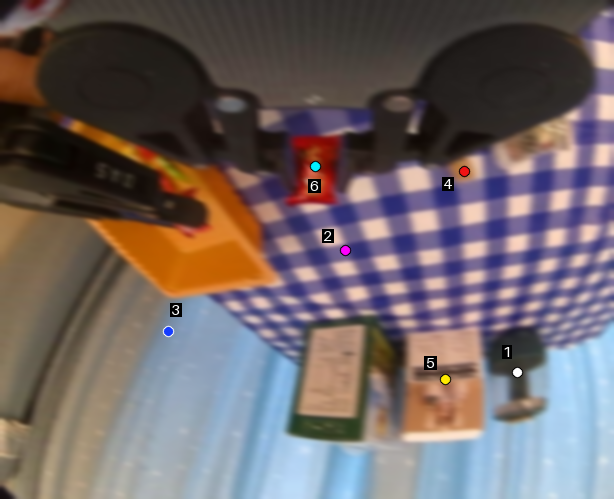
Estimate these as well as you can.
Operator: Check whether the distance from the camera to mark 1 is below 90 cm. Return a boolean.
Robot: true
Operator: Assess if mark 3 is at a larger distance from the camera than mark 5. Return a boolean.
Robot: true
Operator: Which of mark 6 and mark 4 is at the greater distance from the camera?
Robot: mark 4
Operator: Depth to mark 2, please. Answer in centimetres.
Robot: 34.8
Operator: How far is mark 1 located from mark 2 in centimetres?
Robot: 40.2
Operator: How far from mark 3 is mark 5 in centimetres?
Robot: 93.5
